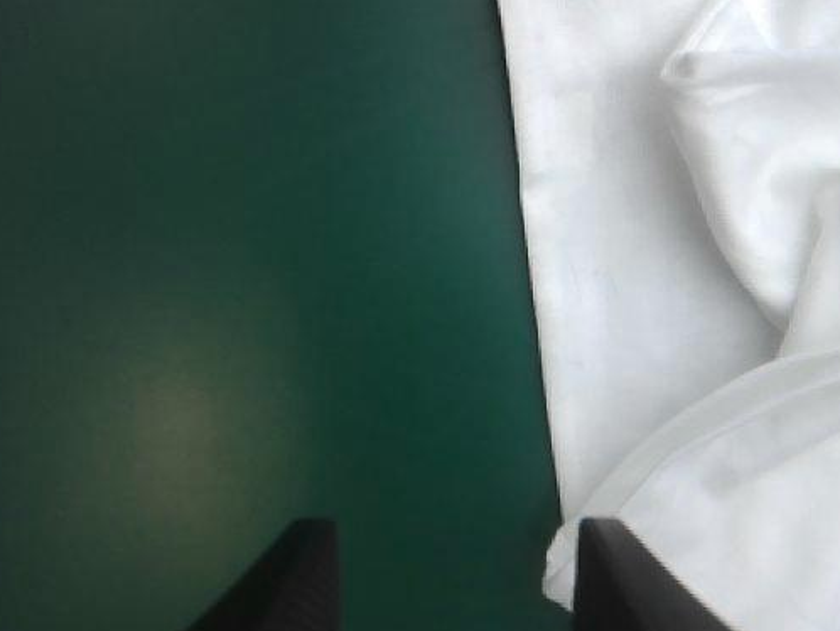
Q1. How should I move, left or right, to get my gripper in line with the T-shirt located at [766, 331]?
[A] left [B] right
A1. [B]

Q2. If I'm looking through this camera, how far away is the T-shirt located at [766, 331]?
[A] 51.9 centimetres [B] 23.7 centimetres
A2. [B]

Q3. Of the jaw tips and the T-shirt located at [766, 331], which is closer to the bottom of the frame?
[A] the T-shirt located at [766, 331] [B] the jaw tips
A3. [B]

